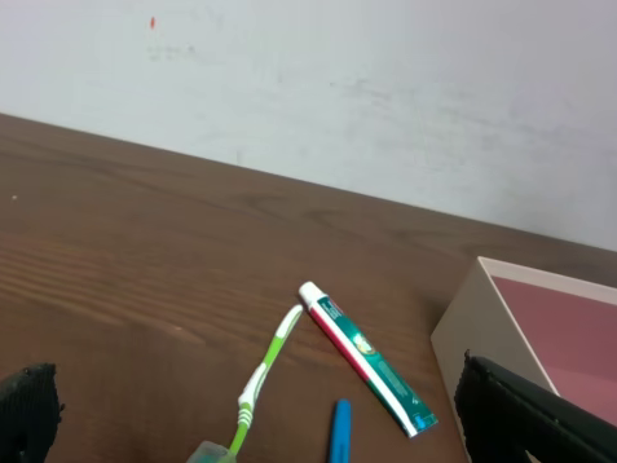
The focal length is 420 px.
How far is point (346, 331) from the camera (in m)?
0.334
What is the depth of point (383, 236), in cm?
52.4
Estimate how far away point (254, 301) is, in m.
0.373
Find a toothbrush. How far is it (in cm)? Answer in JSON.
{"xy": [248, 398], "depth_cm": 27.7}
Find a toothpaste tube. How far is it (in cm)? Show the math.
Pixel: (395, 393)
Edges: (303, 284), (423, 428)
Size in pixels = sqrt((423 - 303)**2 + (428 - 284)**2) = 187 px
Real size ~ 14.4 cm
Depth = focal length * real size / size in pixels = 420 * 14.4 / 187 = 32.3 cm
